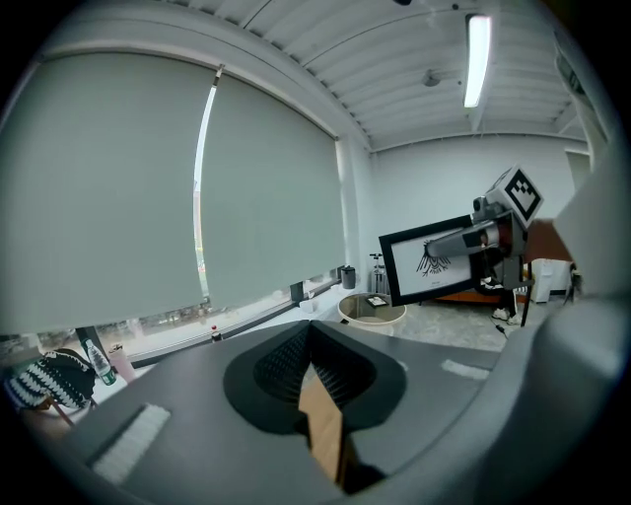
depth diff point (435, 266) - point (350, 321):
-0.9 metres
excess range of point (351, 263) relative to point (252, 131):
1.1 metres
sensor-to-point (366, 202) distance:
2.2 metres
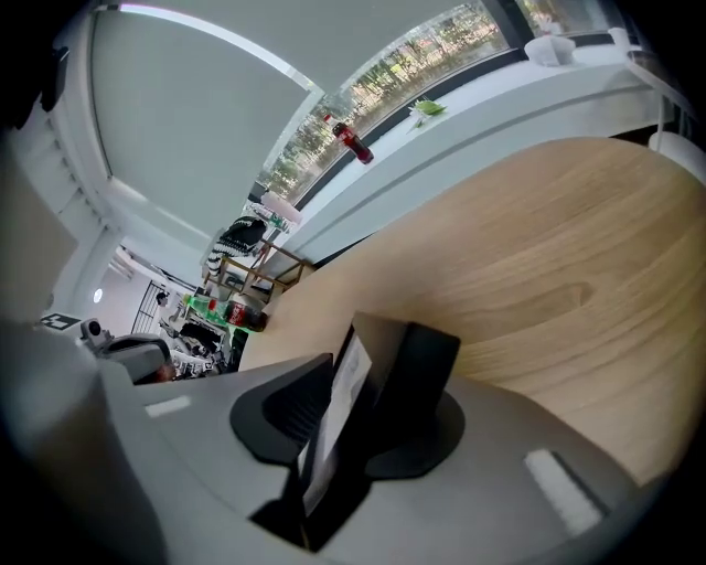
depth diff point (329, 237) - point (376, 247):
0.8 metres
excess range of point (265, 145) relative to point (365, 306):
0.5 metres
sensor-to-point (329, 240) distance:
1.0 metres
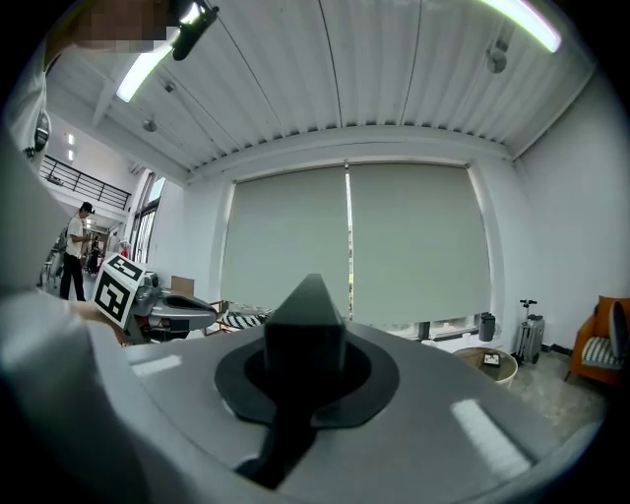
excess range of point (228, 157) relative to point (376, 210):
0.3 metres
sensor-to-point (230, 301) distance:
1.8 metres
